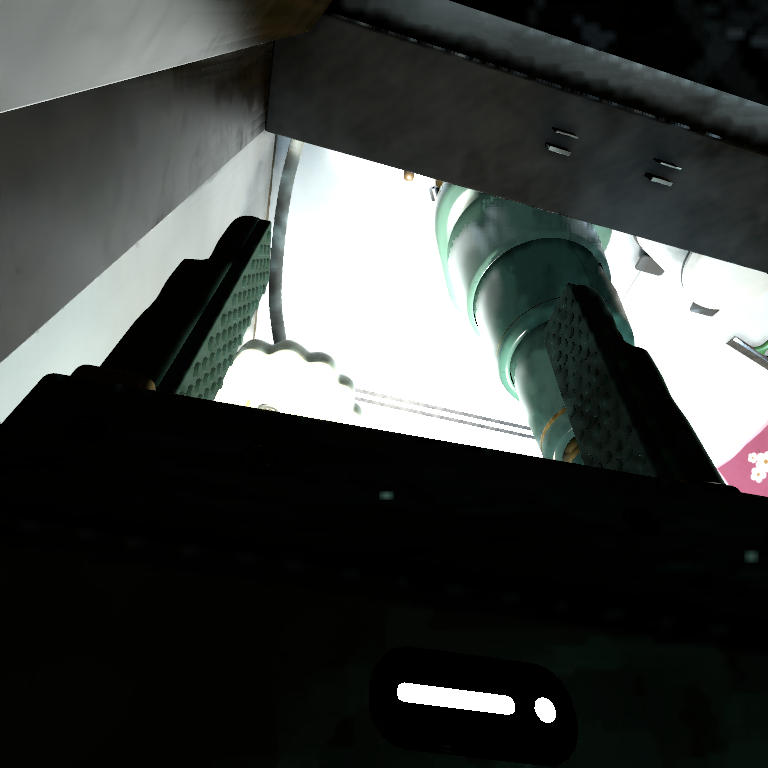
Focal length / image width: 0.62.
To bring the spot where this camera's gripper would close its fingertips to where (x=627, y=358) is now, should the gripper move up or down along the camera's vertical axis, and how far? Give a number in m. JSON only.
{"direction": "down", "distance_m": 0.025}

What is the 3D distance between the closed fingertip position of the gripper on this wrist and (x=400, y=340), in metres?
1.644

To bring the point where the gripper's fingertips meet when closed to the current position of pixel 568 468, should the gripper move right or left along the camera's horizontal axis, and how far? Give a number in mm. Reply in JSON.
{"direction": "right", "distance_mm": 17}

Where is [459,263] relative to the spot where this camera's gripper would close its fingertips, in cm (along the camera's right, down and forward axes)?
(16.7, -25.0, 99.8)

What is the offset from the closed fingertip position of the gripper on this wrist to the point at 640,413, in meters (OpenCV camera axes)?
(0.045, 0.038, -0.044)

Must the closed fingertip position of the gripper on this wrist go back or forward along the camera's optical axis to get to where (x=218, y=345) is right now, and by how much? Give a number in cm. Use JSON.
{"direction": "back", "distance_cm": 4.6}

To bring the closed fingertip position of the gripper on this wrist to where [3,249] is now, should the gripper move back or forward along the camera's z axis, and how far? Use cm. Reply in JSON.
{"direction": "forward", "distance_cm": 2.4}

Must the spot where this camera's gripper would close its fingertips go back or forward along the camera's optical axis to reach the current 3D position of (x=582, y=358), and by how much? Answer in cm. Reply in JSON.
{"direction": "back", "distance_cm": 2.0}

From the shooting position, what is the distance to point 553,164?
544 millimetres

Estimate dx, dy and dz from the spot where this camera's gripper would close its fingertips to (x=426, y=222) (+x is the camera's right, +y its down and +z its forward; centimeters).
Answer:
(12.2, -46.9, 137.1)

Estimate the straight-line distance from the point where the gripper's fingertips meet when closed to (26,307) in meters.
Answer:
0.157

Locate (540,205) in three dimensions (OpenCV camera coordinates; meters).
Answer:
(0.182, -0.208, 0.571)

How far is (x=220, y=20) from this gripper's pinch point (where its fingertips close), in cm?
15.3

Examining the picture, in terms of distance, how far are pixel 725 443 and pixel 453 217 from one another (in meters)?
1.621

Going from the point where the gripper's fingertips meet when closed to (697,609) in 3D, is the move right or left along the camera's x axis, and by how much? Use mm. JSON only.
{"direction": "right", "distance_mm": 28}

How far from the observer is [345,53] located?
0.488 metres

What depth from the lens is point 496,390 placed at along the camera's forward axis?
1912 mm

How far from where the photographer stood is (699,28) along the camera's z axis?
120.5 centimetres

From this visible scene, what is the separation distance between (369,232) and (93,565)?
5.179 feet

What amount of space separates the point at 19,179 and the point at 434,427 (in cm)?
191.6
